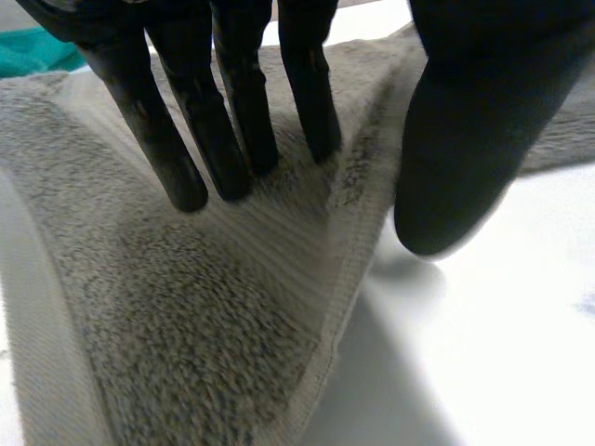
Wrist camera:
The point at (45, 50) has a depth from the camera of 48 centimetres.
